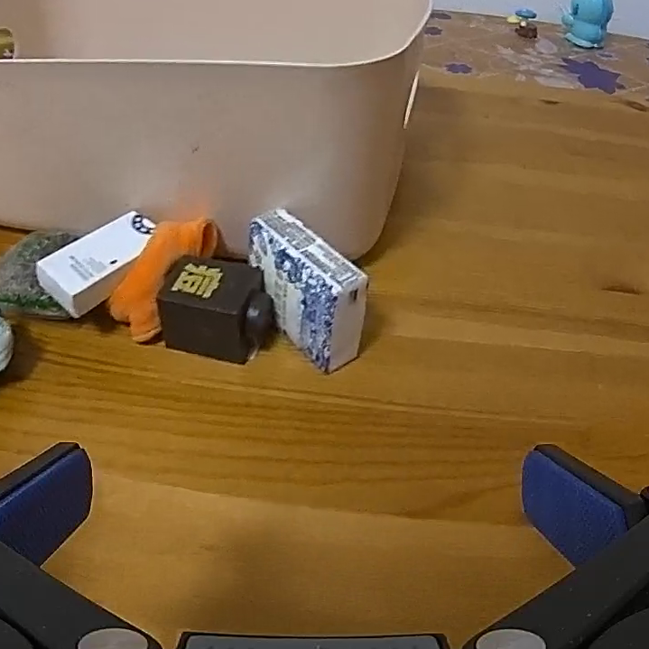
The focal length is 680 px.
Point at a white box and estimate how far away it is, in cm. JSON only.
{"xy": [87, 269], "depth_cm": 28.7}
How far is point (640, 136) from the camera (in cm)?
46.9
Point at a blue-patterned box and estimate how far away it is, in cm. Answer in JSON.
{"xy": [318, 290], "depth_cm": 26.9}
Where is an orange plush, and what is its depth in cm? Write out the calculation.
Pixel: (132, 301)
Edges: (127, 323), (199, 219)
Apparent size = sqrt((199 - 127)**2 + (323 - 219)**2) = 126 px
Actual size ~ 5.8 cm
Depth = focal length * actual size / apparent size = 680 * 5.8 / 126 = 31.3 cm
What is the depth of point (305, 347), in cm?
29.0
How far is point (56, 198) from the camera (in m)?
0.331
